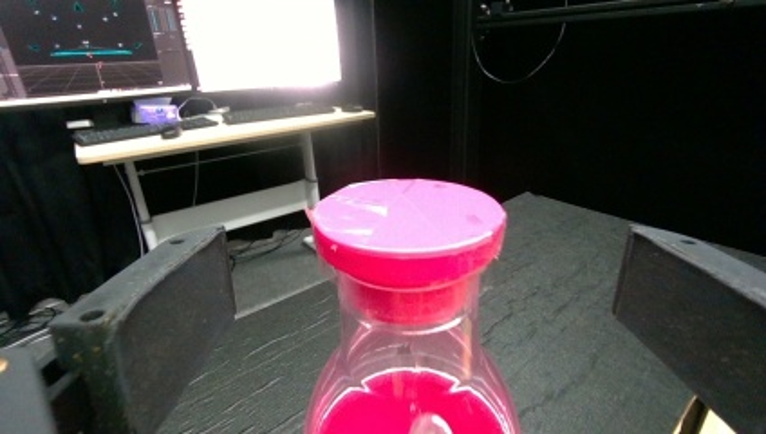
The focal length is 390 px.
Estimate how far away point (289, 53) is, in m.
1.652
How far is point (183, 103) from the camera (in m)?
1.566
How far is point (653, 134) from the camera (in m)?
1.020
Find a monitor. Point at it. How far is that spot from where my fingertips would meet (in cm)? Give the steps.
Where the fingertips would meet: pixel (416, 243), depth ≈ 11.4 cm
Monitor: pixel (262, 42), depth ≈ 159.7 cm
Ahead = object depth − fingertip depth = 159.7 − 11.4 = 148.3 cm
Right of the fingertips ≈ -50.3 cm
Down from the fingertips ≈ -72.3 cm
Total distance = √(ahead² + right² + down²) = √(148.3² + (-50.3)² + (-72.3)²) = 172.5 cm
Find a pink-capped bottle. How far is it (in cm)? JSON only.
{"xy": [407, 232], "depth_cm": 7.7}
